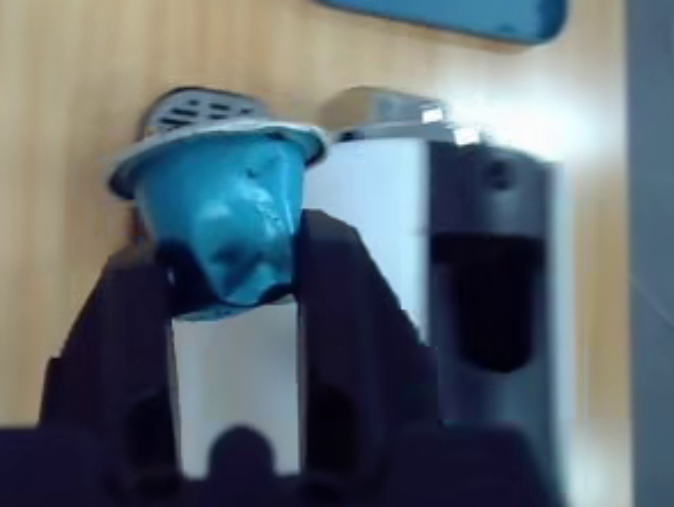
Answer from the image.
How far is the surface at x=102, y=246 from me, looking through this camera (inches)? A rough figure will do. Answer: 13
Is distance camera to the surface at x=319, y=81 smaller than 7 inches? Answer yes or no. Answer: No
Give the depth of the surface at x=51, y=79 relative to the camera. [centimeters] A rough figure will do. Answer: 33
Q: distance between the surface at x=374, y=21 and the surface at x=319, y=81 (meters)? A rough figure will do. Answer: 0.06
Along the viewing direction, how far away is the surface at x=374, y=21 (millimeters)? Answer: 454
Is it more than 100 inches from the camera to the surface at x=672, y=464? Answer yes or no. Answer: No
